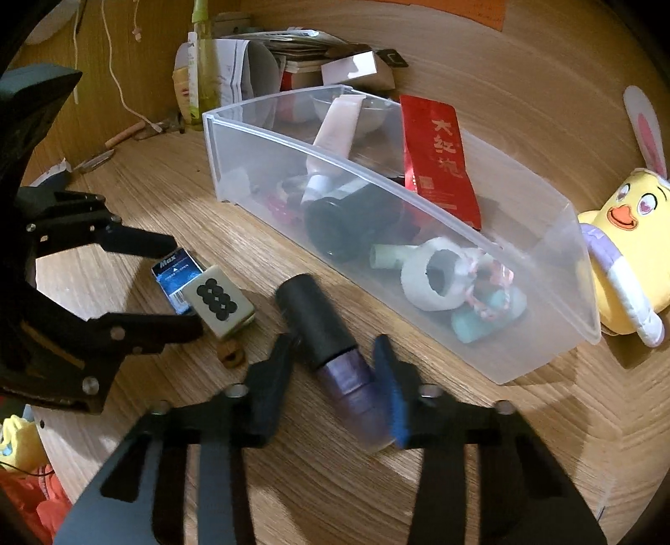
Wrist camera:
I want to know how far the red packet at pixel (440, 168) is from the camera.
Roughly 17.5 centimeters.
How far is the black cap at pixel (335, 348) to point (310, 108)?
Roughly 21.6 centimeters.
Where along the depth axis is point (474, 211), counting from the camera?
Roughly 17.0 centimeters.
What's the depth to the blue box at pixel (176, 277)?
Roughly 13.9 centimeters.
